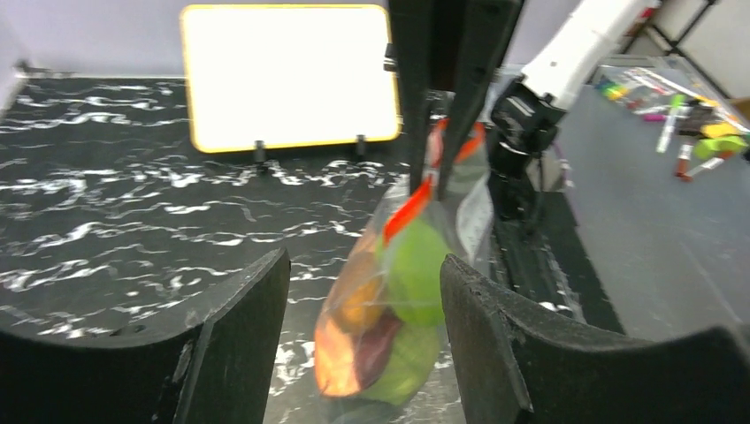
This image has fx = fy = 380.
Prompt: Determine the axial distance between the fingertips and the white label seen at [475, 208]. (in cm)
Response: About 11.4 centimetres.

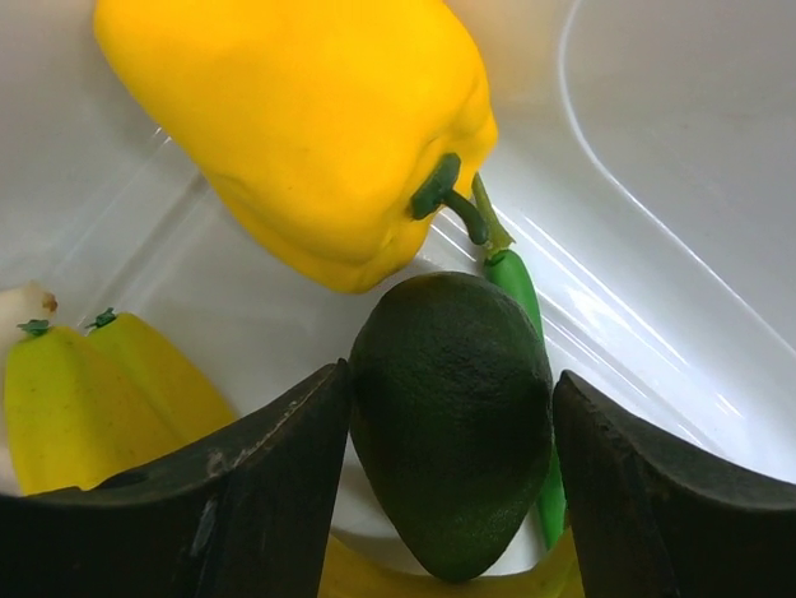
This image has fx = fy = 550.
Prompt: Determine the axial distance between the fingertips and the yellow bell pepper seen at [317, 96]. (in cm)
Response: About 2.5 centimetres.

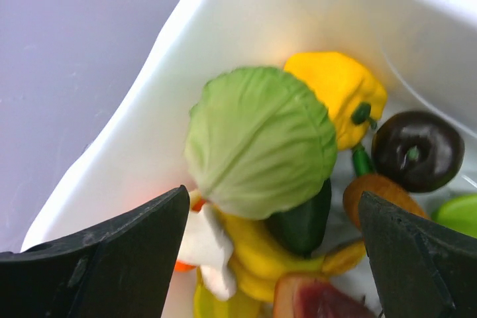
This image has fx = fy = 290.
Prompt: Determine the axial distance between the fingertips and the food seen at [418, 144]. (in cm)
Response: About 5.1 centimetres.

